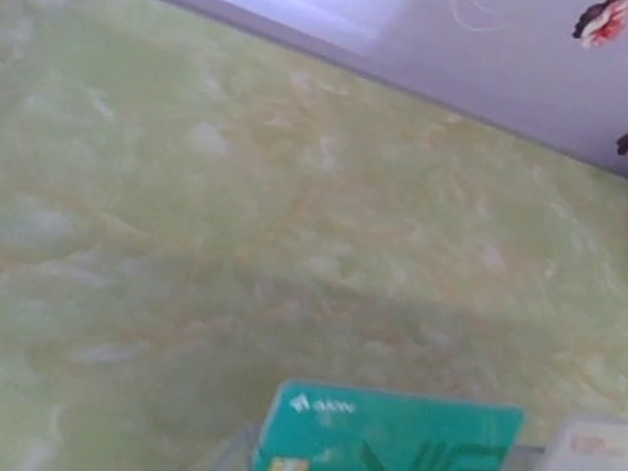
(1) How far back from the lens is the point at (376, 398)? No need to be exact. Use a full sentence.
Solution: In camera coordinates, the point at (376, 398) has a depth of 8 inches.
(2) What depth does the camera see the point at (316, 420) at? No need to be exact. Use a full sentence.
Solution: From where the picture was taken, the point at (316, 420) is about 8 inches away.
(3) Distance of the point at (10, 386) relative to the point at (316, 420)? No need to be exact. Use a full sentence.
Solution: The distance separating the point at (316, 420) and the point at (10, 386) is roughly 5 inches.
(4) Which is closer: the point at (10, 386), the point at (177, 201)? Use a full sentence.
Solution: For the point at (10, 386) versus the point at (177, 201), closer to the camera is the point at (10, 386).
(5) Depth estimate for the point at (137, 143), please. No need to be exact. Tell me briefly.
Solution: The camera depth at the point at (137, 143) is 14 inches.
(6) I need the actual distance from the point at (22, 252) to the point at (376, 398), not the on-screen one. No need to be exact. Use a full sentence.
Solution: The Euclidean distance from the point at (22, 252) to the point at (376, 398) measures 6 inches.
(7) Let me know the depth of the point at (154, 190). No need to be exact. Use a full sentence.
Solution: The estimated depth of the point at (154, 190) from the camera is 13 inches.
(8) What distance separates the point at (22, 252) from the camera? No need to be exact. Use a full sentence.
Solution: The distance from the camera to the point at (22, 252) is 12 inches.
